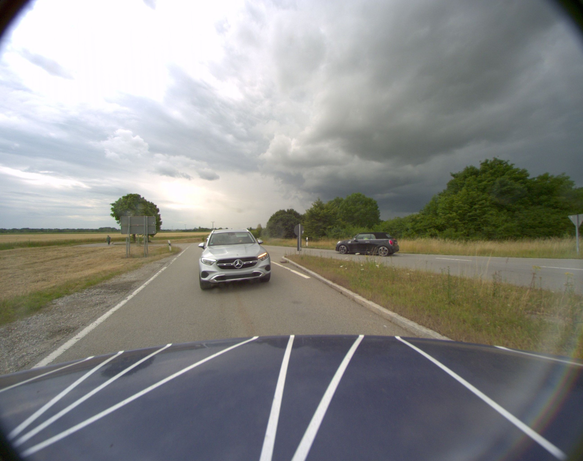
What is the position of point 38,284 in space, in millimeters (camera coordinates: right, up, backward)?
(-9176, -1871, -7387)

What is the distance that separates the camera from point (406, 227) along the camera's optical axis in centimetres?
2484

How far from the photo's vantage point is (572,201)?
66.7 ft

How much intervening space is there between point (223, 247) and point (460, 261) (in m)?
11.4

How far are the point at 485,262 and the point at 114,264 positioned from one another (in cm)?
1976

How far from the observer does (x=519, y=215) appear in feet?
68.0

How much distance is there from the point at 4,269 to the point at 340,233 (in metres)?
27.3

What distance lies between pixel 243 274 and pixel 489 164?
32739 mm

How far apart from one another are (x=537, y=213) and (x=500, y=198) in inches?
125

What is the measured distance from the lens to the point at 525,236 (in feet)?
66.1

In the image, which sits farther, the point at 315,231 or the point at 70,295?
the point at 315,231

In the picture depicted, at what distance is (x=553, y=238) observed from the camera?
19.2 metres

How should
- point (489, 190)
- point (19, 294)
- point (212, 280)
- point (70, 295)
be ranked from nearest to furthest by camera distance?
1. point (212, 280)
2. point (70, 295)
3. point (19, 294)
4. point (489, 190)

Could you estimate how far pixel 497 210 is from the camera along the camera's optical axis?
21908 millimetres

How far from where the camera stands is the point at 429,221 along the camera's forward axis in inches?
947

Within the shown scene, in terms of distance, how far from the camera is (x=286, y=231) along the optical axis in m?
44.6

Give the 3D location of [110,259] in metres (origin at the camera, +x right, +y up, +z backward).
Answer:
(-12.70, -1.84, -14.29)

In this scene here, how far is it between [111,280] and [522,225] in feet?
105

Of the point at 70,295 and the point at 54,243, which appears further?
the point at 54,243

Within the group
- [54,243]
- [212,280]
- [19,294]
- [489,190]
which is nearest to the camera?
[212,280]

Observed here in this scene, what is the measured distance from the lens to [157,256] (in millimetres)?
14903

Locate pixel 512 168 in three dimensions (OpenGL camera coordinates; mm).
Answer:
(24652, 7232, -22946)
